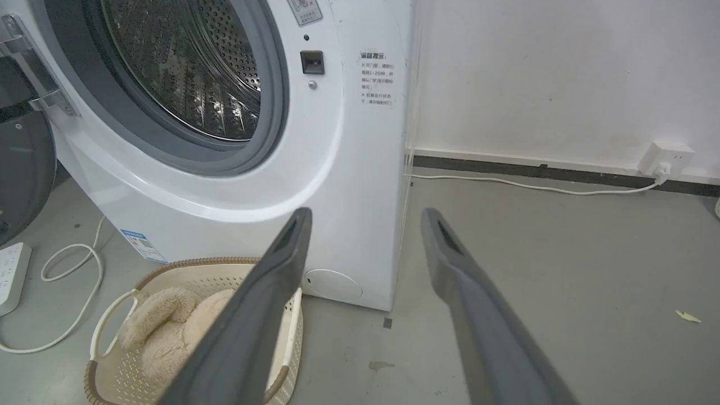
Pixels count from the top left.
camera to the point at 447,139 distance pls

Approx. 84.7 cm

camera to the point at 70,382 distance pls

Approx. 50.0 cm

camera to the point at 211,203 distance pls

Approx. 47.1 cm

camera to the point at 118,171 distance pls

Approx. 46.1 cm

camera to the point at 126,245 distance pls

Approx. 75.3 cm

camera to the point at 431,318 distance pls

Approx. 56.3 cm

